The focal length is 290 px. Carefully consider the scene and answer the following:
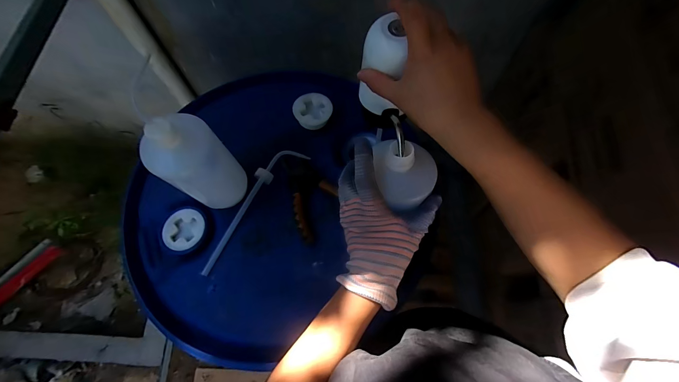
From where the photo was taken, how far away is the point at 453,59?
0.28 meters

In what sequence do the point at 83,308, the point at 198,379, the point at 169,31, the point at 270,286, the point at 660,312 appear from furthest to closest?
1. the point at 83,308
2. the point at 198,379
3. the point at 169,31
4. the point at 270,286
5. the point at 660,312

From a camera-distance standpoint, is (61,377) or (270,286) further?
(61,377)

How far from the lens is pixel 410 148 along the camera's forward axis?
31.2 cm

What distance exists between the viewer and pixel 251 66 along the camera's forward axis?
3.674 feet

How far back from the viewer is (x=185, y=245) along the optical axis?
0.49m

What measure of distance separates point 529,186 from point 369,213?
0.15m

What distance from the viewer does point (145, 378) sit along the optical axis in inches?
53.71

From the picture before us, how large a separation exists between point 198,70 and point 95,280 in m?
1.22

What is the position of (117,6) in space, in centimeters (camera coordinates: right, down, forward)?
(-66.9, -55.5, 88.6)

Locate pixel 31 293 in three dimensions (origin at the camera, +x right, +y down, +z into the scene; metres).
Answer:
(-1.464, 0.486, 1.396)

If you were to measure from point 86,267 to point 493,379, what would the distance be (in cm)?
198.9

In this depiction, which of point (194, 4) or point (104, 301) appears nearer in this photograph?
point (194, 4)

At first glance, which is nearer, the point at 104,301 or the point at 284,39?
the point at 284,39

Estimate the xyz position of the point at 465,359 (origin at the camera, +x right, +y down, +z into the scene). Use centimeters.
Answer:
(9.4, 12.6, 22.0)

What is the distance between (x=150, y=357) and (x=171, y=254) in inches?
43.42

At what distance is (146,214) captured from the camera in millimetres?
530

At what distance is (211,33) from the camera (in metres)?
1.04

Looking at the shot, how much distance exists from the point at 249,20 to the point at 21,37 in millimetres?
584

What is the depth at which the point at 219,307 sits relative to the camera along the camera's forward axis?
47.1 centimetres

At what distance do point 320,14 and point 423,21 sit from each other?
2.812 feet

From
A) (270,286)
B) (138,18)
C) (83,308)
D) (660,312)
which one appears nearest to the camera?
(660,312)

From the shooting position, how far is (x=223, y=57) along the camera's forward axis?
1110 millimetres
